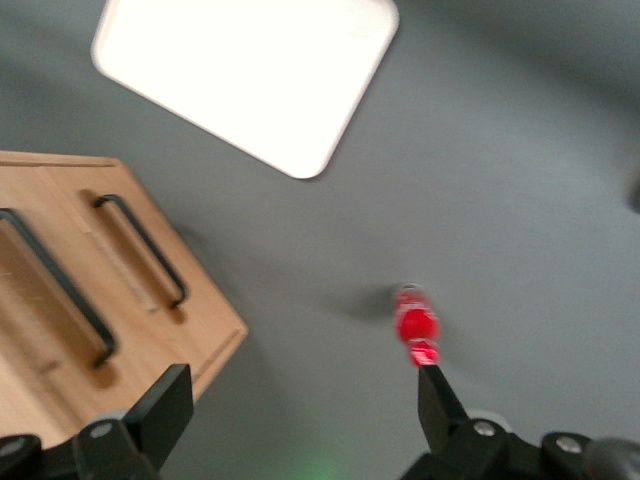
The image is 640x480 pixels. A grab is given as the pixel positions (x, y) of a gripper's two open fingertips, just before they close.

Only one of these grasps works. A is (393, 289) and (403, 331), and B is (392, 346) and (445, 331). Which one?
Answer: B

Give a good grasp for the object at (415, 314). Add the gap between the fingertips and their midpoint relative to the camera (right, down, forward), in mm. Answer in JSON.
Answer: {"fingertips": [[392, 344], [444, 330]], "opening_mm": 63, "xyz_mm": [110, 114, 452]}

